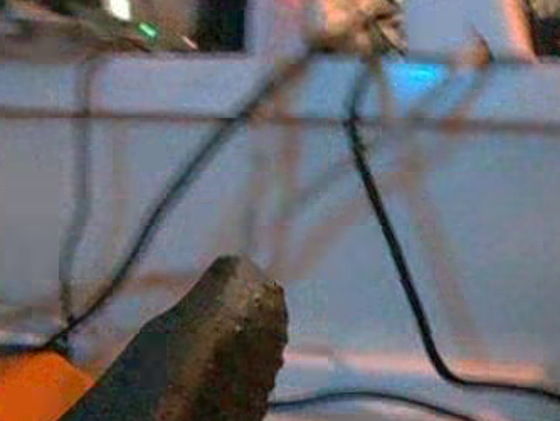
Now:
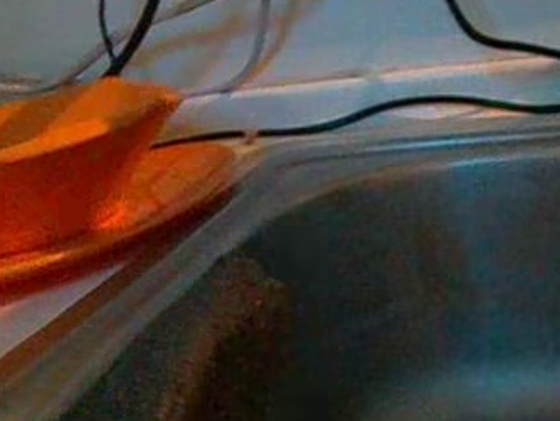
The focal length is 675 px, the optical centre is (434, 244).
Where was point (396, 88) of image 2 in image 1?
[361, 378]
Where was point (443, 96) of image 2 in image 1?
[407, 398]
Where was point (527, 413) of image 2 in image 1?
out of view
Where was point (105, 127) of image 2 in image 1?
out of view
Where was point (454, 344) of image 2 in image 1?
out of view
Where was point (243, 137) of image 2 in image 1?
hidden
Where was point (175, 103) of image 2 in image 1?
out of view
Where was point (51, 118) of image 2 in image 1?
out of view
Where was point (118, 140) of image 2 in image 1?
out of view
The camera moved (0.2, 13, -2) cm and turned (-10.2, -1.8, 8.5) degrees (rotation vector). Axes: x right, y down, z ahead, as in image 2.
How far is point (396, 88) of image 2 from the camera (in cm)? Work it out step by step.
In image 1: (361, 378)
Lens distortion: small
Without the rotation = (361, 378) rotated by (10.2, 1.8, -8.5) degrees = (395, 264)
Shift in y = 264 - 88 = 176 px
Pixels from centre = 264 - 244 = 20 px
Depth = (focal length * move down - pixels from centre * move ahead) / shift = (675 * 13 - 20 * (-2)) / 176 = (8775 - (-40)) / 176 = 8815 / 176 = 50.1 cm
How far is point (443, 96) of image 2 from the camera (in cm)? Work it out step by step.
In image 1: (407, 398)
Lens distortion: small
Without the rotation = (407, 398) rotated by (10.2, 1.8, -8.5) degrees = (442, 276)
Shift in y = 276 - 96 = 180 px
Pixels from centre = 276 - 244 = 32 px
Depth = (focal length * move down - pixels from centre * move ahead) / shift = (675 * 13 - 32 * (-2)) / 180 = (8775 - (-64)) / 180 = 8839 / 180 = 49.1 cm
